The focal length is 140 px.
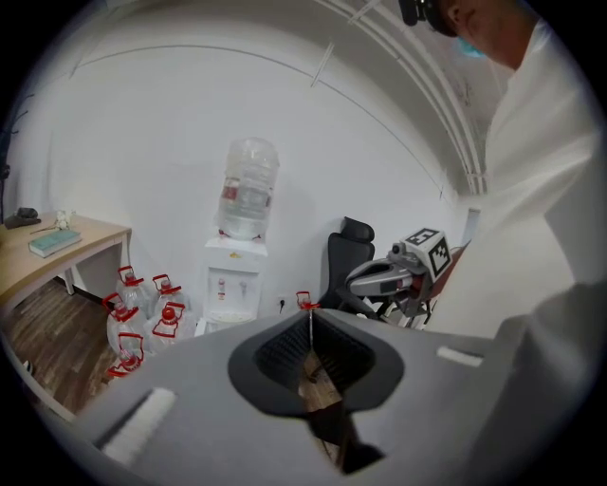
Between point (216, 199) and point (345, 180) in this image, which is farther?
point (345, 180)

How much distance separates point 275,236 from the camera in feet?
3.14

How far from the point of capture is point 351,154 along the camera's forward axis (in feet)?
3.35

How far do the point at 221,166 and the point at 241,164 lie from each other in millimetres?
289

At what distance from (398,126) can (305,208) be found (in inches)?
58.32

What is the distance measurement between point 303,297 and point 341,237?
0.52 m

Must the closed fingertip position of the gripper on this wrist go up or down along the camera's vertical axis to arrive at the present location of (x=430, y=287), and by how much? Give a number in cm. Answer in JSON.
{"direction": "down", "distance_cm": 2.6}

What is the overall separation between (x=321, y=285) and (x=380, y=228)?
77.6 cm

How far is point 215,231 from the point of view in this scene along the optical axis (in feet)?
2.16

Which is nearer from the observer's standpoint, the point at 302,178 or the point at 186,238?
the point at 186,238

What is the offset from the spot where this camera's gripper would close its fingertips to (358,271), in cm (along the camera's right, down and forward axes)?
(9.2, 0.2, 14.6)

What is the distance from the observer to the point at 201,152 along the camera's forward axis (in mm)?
649

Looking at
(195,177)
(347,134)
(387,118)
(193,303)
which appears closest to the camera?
(195,177)

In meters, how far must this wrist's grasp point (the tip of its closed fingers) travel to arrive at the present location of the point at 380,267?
0.21

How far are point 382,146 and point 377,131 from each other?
0.15 meters

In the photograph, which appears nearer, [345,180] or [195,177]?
[195,177]

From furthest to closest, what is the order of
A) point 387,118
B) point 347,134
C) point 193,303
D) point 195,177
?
1. point 387,118
2. point 347,134
3. point 193,303
4. point 195,177

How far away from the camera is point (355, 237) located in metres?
1.12

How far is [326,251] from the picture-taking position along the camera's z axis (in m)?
1.14

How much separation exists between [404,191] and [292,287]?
1490mm

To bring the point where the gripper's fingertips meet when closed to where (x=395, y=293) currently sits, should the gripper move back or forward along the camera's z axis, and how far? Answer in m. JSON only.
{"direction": "forward", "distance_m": 0.128}

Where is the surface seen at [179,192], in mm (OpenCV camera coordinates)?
(-728, -291, 651)

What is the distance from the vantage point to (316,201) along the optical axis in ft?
3.30

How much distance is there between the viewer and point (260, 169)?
59.6cm

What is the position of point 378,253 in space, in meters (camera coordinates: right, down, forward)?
(0.741, 0.117, 1.353)

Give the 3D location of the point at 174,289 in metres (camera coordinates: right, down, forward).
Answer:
(-0.732, 0.268, 0.621)

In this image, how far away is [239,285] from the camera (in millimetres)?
671
